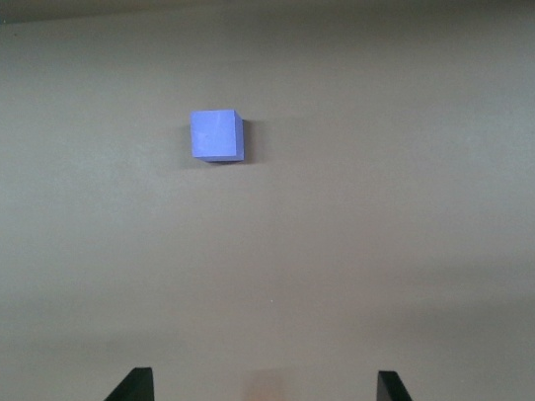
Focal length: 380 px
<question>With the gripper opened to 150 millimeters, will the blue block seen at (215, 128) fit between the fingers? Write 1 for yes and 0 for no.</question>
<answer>1</answer>
